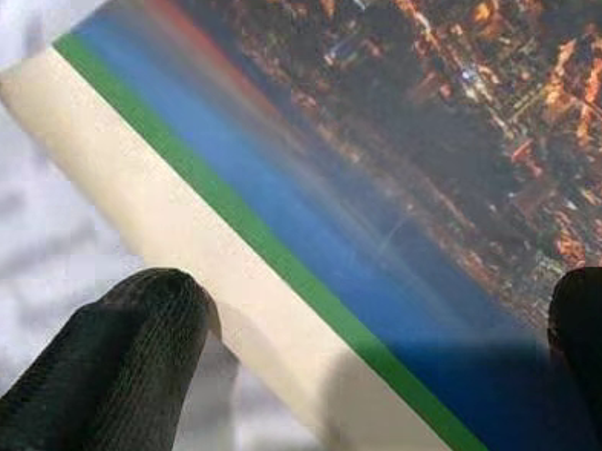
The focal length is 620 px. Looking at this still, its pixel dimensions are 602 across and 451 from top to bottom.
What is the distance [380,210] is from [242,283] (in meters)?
0.028

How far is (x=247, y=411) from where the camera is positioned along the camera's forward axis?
113mm

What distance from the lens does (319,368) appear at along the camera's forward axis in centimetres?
10.8

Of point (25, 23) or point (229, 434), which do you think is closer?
point (229, 434)

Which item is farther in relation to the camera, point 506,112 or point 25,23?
point 25,23

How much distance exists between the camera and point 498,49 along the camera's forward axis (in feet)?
0.381

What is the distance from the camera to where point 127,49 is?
12.6 cm

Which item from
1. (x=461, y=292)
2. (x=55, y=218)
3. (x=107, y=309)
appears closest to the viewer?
(x=107, y=309)

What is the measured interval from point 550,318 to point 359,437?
3.9cm

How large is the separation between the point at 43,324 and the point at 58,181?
29mm

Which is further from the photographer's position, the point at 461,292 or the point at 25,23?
the point at 25,23

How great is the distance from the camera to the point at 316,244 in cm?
11.0

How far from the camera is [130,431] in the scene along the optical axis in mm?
71

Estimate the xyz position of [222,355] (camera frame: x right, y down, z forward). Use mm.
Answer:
(-15, 25, 118)

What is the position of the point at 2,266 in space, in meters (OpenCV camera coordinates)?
(-0.061, 0.008, 0.131)

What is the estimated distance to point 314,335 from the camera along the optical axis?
0.354ft

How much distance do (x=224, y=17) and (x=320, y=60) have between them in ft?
0.071

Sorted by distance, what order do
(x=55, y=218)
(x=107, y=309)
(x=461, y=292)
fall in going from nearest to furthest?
(x=107, y=309) < (x=461, y=292) < (x=55, y=218)

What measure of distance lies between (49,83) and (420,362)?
9.1 cm

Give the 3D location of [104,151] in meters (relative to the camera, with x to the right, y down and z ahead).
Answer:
(-0.038, -0.014, 0.123)

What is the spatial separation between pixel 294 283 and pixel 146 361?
0.125ft

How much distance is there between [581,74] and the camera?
0.368 ft

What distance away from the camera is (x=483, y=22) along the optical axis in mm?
117
